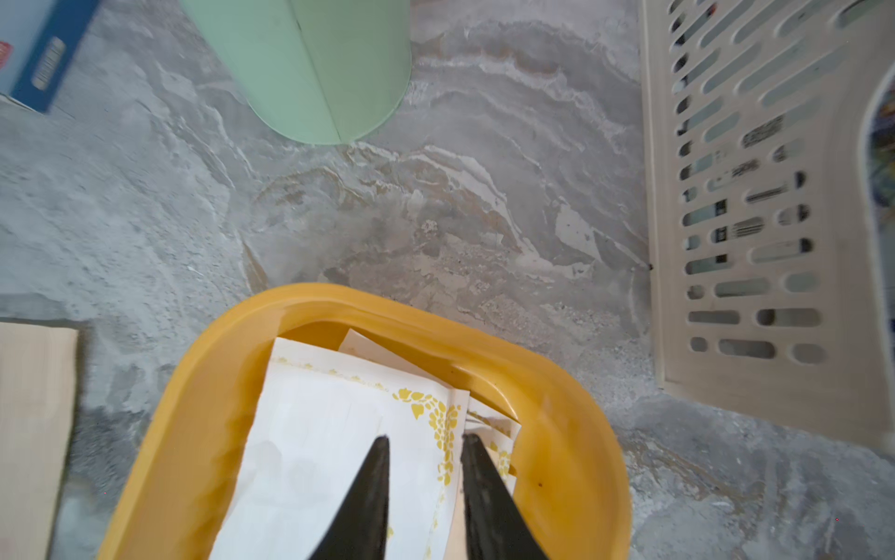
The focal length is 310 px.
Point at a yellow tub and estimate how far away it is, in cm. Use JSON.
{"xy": [206, 409], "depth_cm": 11.8}
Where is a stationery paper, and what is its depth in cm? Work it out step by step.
Position in the image: (333, 399)
Edges: (245, 447), (454, 508)
Size in the image = √((454 − 245)² + (508 − 447)²) = 218 px
Actual size ≈ 9.9 cm
Depth = focal length × actual size / size in the image = 310 × 9.9 / 218 = 14.1 cm
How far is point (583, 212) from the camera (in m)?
0.19
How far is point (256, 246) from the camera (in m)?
0.18
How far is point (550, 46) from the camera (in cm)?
20.6
